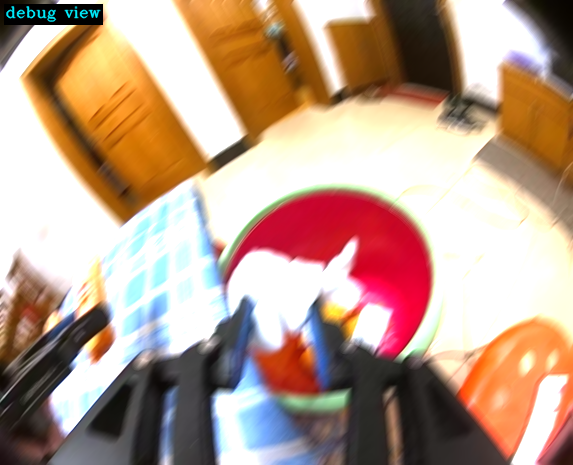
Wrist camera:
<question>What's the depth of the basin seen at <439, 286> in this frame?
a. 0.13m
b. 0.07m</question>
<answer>a. 0.13m</answer>
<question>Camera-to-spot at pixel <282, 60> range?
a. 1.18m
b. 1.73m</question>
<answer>b. 1.73m</answer>
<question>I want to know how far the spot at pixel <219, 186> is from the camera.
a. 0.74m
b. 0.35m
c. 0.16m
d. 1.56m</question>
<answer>d. 1.56m</answer>
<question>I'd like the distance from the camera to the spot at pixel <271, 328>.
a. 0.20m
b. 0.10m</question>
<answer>b. 0.10m</answer>
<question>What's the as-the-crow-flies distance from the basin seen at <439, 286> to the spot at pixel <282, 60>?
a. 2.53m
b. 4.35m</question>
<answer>a. 2.53m</answer>
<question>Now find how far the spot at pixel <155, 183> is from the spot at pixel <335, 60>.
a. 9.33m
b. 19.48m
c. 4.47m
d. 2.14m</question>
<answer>d. 2.14m</answer>
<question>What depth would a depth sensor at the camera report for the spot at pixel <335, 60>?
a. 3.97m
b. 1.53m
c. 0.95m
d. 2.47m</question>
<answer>b. 1.53m</answer>
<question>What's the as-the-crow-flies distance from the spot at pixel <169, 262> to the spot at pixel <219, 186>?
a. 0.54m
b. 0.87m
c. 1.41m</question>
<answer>c. 1.41m</answer>
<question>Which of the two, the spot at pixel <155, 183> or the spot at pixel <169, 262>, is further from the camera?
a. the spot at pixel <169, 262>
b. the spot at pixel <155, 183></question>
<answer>b. the spot at pixel <155, 183></answer>
